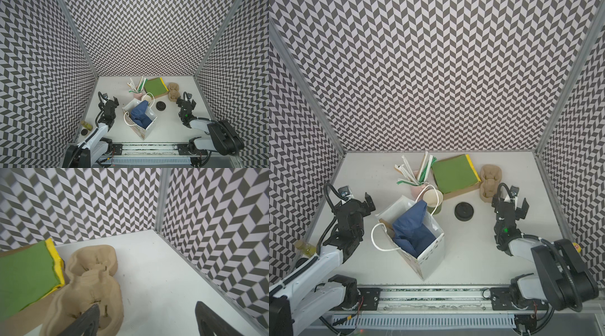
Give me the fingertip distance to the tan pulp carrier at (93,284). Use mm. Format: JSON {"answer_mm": 130}
